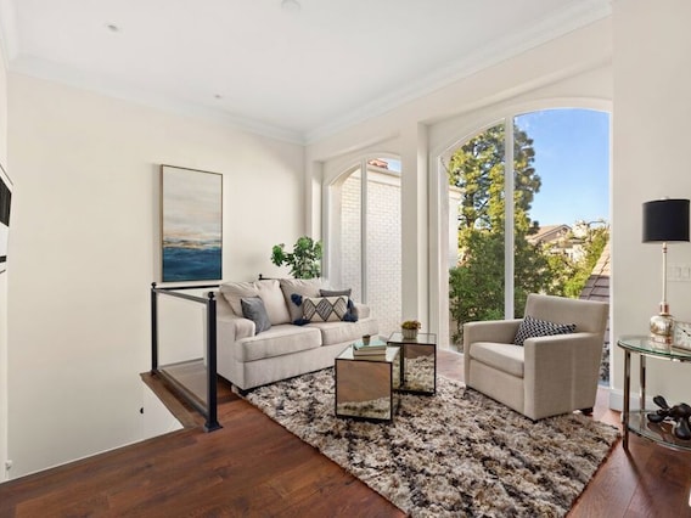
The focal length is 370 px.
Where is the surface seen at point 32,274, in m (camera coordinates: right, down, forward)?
(-2.99, 0.15, 3.69)

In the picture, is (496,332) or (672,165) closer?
(672,165)

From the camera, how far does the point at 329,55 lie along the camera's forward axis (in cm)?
351

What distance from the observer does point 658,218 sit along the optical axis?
2181mm

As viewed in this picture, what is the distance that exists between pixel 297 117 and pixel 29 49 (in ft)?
8.92

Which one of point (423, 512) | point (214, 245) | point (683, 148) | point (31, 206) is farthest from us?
point (214, 245)

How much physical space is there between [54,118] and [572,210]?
16.6 ft

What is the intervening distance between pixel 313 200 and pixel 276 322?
95.8 inches

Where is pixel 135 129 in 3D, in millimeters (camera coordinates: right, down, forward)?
(-2358, -1461, 4294)

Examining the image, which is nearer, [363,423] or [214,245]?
[363,423]

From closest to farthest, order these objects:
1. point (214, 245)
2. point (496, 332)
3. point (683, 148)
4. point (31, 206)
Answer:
point (683, 148) → point (496, 332) → point (31, 206) → point (214, 245)

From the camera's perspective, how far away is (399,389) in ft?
10.1

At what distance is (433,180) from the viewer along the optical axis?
4327mm

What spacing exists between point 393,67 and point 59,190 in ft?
11.7

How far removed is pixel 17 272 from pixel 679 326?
207 inches

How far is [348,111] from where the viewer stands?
4.85 m

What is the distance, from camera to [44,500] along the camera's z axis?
6.10ft

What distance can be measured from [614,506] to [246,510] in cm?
172

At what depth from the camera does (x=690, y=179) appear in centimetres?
234

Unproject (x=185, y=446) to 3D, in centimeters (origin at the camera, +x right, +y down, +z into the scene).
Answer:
(-99, 117, 236)

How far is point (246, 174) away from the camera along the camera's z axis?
5183 millimetres

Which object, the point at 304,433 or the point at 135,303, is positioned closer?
the point at 304,433

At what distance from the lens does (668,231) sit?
2.15 meters
